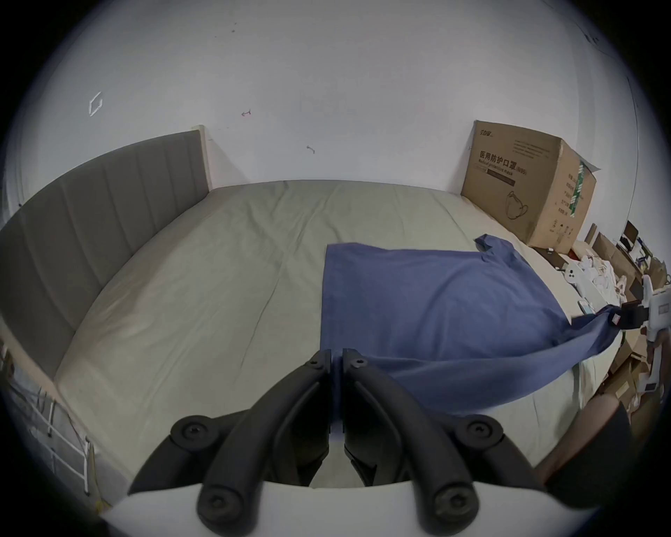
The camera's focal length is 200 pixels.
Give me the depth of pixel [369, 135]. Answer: 871 mm.
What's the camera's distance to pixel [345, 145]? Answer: 902 mm.
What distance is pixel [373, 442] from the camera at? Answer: 60 mm.
